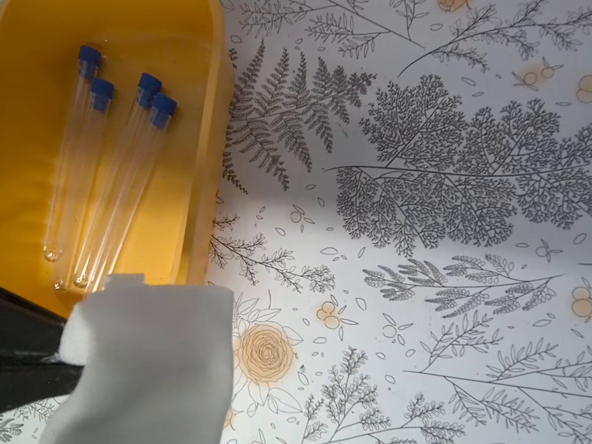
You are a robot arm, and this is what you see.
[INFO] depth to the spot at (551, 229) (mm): 247
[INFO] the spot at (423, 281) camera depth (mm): 250
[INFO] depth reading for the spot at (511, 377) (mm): 241
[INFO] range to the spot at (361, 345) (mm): 250
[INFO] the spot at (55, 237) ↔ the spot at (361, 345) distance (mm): 251
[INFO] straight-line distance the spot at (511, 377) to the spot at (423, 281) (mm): 72
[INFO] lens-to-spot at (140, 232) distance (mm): 271
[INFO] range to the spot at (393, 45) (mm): 266
